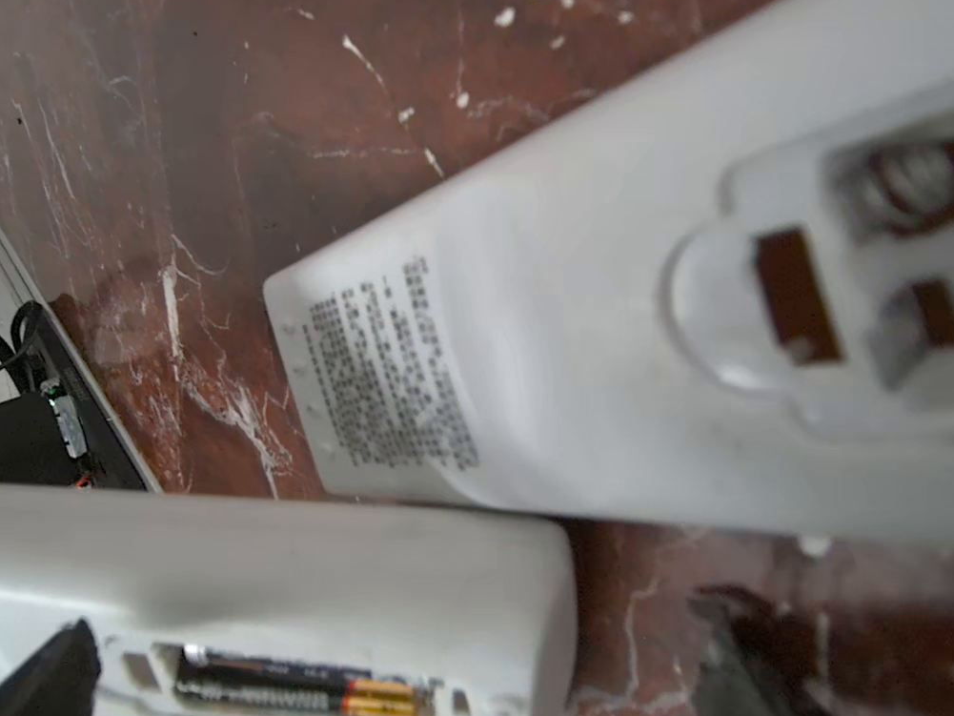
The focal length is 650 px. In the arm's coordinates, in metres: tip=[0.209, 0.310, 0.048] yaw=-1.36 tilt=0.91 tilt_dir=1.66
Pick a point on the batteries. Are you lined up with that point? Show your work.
Batteries: pixel (302, 695)
Where the gripper would land if lowered straight down: (394, 650)
Offset right in the picture: about -0.013 m
Offset up in the picture: about -0.015 m
Picture right, in the arm's axes = (cos(yaw), sin(yaw)) = (cos(-1.36), sin(-1.36)) = (0.209, -0.978)
Picture up, in the arm's axes = (-sin(yaw), cos(yaw)) = (0.978, 0.209)
Move = offset right * picture right + offset up * picture up = -0.013 * (0.209, -0.978) + (-0.015) * (0.978, 0.209) = (-0.017, 0.010) m
Target = tip + move = (0.209, 0.310) + (-0.017, 0.010) = (0.192, 0.320) m
Distance to move = sqrt((-0.017)^2 + 0.010^2) = 0.01972 m
Lined up (within 0.02 m)? 0.01972 < 0.02, so yes
